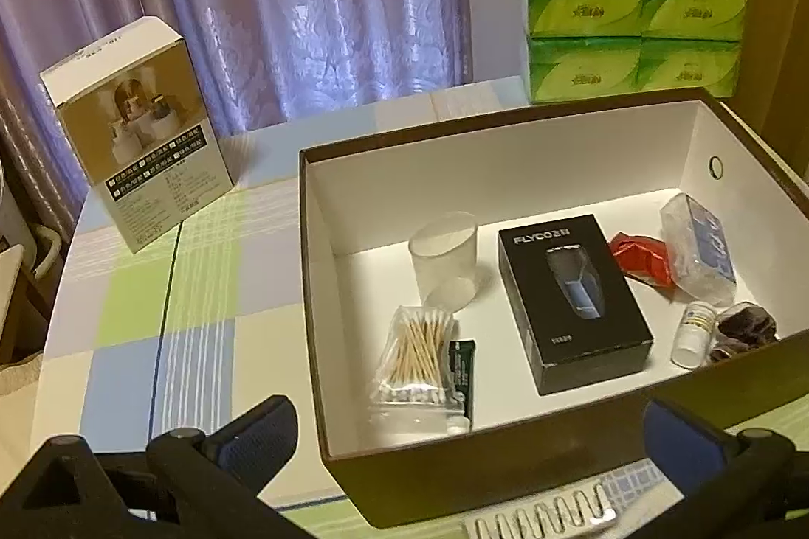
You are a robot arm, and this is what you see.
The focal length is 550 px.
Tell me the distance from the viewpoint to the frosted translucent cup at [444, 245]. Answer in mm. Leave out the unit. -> 392
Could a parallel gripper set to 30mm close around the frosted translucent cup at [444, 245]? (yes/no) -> No
